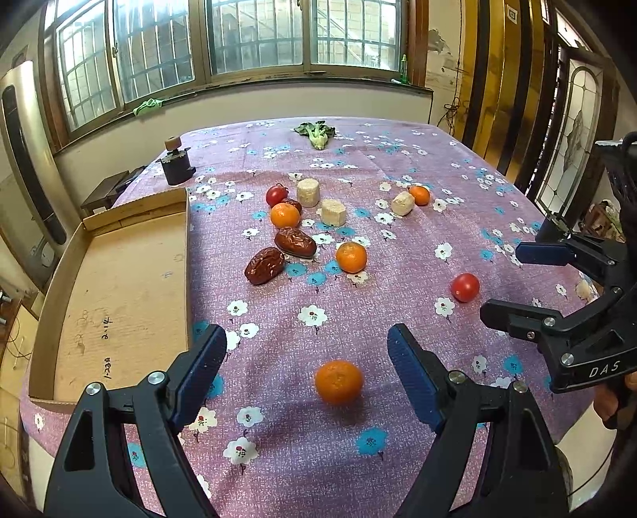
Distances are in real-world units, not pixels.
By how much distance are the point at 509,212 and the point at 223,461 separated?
554mm

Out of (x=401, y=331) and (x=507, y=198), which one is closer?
(x=401, y=331)

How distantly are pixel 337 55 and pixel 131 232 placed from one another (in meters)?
1.594

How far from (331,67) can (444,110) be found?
0.782 m

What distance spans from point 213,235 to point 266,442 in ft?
0.827

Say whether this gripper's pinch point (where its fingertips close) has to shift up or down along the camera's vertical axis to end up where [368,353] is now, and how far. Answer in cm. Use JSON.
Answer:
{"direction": "down", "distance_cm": 4.3}

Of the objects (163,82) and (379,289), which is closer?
(379,289)

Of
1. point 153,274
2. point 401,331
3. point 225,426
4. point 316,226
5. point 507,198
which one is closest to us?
point 401,331

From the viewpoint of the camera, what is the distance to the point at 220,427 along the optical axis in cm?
14.5

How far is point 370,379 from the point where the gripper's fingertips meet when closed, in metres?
0.091

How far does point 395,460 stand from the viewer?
12.2 cm

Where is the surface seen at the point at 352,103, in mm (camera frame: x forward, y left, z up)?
(1211, -273, 927)

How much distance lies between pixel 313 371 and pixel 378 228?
0.642ft

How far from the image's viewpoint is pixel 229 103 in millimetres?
1145

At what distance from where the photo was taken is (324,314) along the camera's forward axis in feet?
0.728

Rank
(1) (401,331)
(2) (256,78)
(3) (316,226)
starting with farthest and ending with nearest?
(2) (256,78), (3) (316,226), (1) (401,331)

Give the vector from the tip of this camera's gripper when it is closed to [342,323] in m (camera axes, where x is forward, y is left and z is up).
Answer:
(0.084, -0.033, -0.021)

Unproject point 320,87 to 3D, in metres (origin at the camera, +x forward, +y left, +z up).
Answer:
(1.137, -0.078, 0.985)

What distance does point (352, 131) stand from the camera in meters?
0.610

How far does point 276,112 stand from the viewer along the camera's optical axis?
122.3 centimetres

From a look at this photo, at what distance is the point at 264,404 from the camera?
0.161 meters

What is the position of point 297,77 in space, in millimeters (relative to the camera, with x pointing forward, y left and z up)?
(1090, 50, 1020)

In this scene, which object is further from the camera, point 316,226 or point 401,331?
point 316,226

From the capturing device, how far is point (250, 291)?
0.792 feet

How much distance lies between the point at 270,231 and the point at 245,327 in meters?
0.136

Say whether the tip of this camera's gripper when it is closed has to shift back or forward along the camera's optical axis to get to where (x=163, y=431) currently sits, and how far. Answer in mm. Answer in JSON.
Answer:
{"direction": "back", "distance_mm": 84}

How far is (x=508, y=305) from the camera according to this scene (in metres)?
0.102
